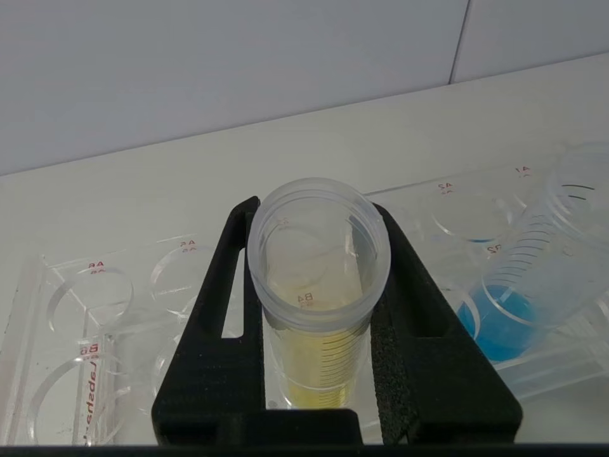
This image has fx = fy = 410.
Give an estimate of the distance between point (6, 221) and the rack seen at (82, 330).
Options: 21 centimeters | 13 centimeters | 8 centimeters | 36 centimeters
Answer: 13 centimeters
From the camera, how far is point (196, 185)?
Options: 120 centimeters | 60 centimeters | 30 centimeters | 239 centimeters
Answer: 30 centimeters
Give me the depth of the rack seen at (82, 330).
Options: 22 centimeters | 10 centimeters | 5 centimeters
Answer: 22 centimeters
Quick check: how far is point (531, 117) from point (118, 374)?
Options: 18 centimeters | 9 centimeters | 35 centimeters
Answer: 35 centimeters
When you look at this picture and think about how far things are from the camera, which would you say is nearer, point (224, 375) or point (439, 217)?
Options: point (224, 375) | point (439, 217)
Answer: point (224, 375)
What is the depth value of point (6, 221)?
Options: 28 centimeters | 14 centimeters
Answer: 28 centimeters
What's the distance from my viewpoint to point (210, 372)?
Options: 12 centimeters | 21 centimeters | 7 centimeters
Answer: 7 centimeters
From the camera, how far is point (531, 117)?
Options: 34 centimeters | 272 centimeters | 136 centimeters | 68 centimeters
Answer: 34 centimeters
